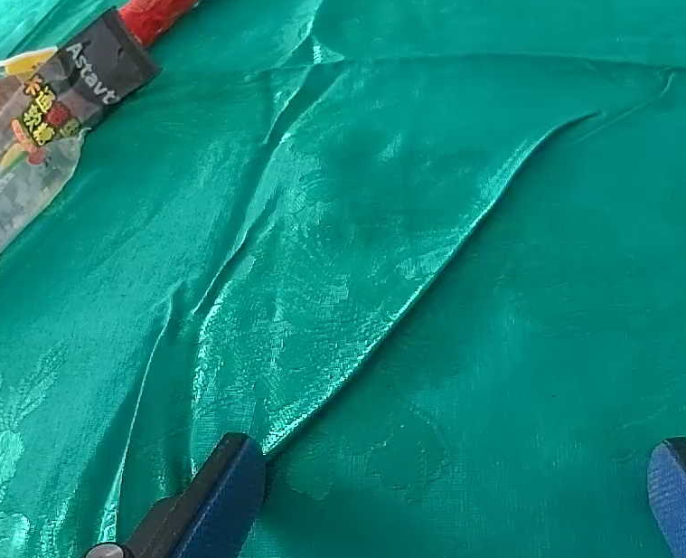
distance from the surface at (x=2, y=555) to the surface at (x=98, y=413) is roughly 5.0cm
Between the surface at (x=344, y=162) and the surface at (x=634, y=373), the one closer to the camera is the surface at (x=634, y=373).
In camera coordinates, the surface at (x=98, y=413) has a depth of 13.8cm.
